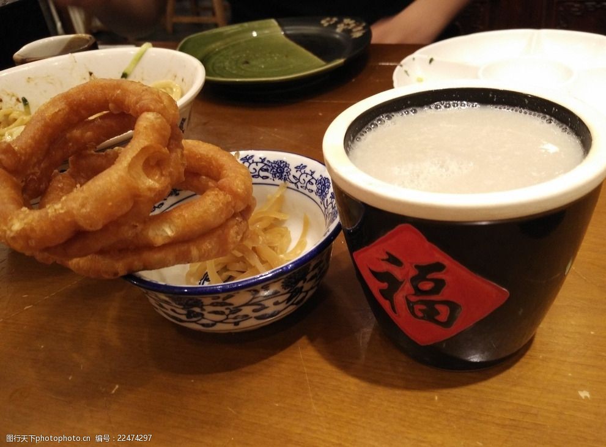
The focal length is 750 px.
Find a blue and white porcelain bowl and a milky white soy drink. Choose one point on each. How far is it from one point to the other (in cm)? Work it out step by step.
Blue and white porcelain bowl: pixel (268, 284), depth ≈ 31.1 cm
Milky white soy drink: pixel (465, 148), depth ≈ 29.7 cm
Offset across the image ≈ 9.6 cm
Depth offset = 31.1 − 29.7 = 1.4 cm
Total distance = √(offset across the image² + depth offset²) = √(9.6² + 1.4²) = 9.7 cm
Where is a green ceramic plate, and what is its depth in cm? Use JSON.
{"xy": [276, 48], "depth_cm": 65.8}
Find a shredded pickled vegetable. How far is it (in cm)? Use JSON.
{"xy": [255, 246], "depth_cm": 36.3}
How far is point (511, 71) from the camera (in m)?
0.560
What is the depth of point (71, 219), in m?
0.277
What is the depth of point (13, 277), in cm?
40.0
